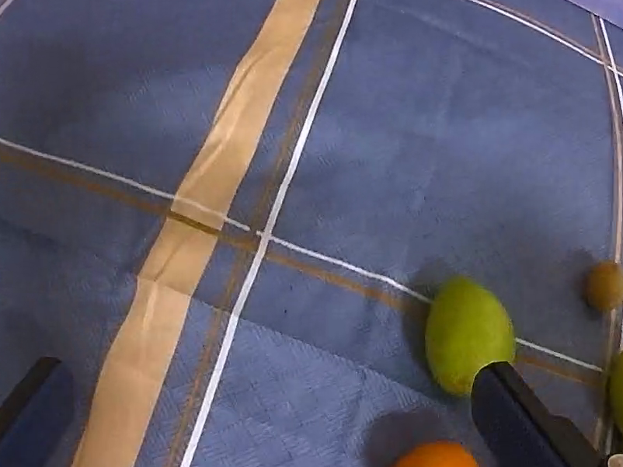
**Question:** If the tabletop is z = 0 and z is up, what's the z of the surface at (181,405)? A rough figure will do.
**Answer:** Its height is 0 inches.

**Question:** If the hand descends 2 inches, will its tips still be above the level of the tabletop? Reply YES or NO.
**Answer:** YES

